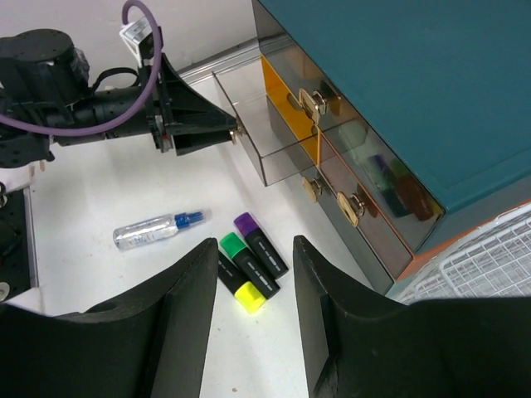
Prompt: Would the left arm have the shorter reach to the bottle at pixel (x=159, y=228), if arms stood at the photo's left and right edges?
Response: Yes

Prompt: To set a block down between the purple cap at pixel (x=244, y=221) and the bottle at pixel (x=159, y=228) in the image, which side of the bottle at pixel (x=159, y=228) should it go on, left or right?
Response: Right

